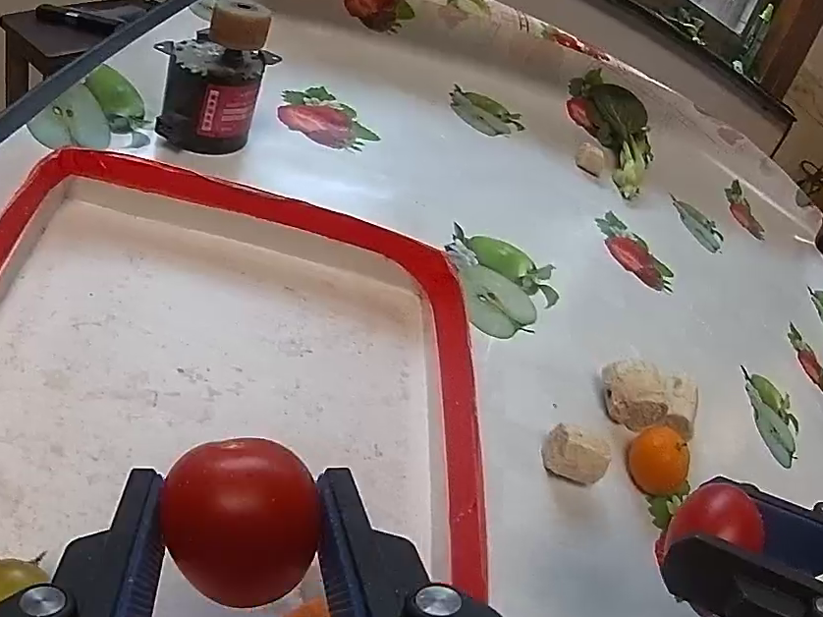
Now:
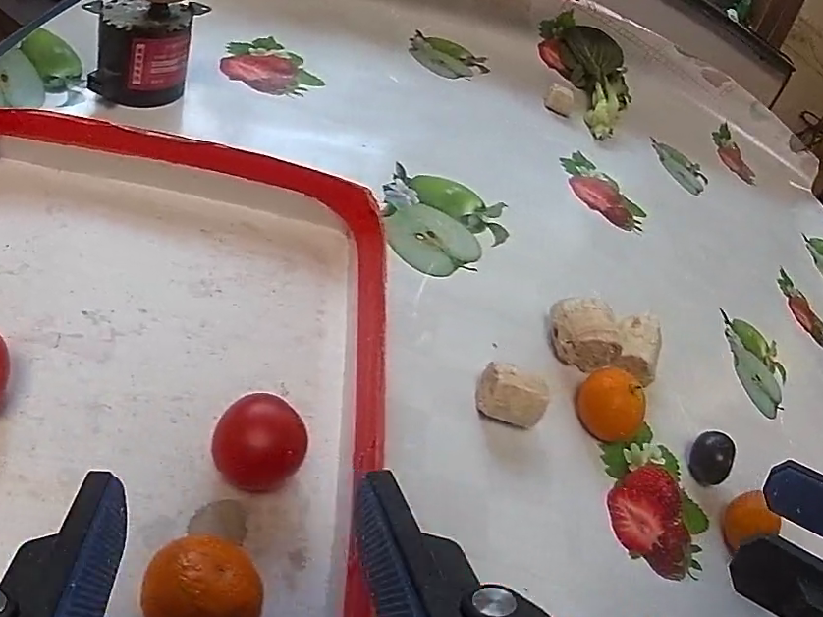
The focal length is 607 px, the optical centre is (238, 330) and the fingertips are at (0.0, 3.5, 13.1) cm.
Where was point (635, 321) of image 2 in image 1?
[677, 382]
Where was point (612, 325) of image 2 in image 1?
[659, 386]
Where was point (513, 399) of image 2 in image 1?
[581, 459]
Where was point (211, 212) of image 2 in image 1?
[290, 268]
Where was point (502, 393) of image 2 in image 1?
[571, 453]
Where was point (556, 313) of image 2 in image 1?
[609, 375]
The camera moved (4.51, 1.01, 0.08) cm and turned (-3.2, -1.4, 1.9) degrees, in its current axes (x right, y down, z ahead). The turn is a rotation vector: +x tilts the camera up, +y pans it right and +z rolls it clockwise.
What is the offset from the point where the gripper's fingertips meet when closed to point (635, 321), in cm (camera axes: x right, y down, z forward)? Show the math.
In image 1: (677, 382)
Lens distortion: too large to triangulate
Estimated depth: about 27.0 cm
Right of the camera: about 21.0 cm
Down from the camera: about -0.4 cm
Offset = (right, down, depth) - fingertips = (21.0, -0.4, 27.0) - (0.0, 3.5, 13.1) = (21.0, -3.9, 13.9) cm
Between the fingers? no
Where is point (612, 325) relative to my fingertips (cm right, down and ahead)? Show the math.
In image 1: (659, 386)
Lens distortion: too large to triangulate
Estimated depth: about 25.5 cm
Right of the camera: about 18.2 cm
Down from the camera: about -0.2 cm
Offset = (right, down, depth) - fingertips = (18.2, -0.2, 25.5) - (0.0, 3.5, 13.1) = (18.2, -3.7, 12.4) cm
Between the fingers? no
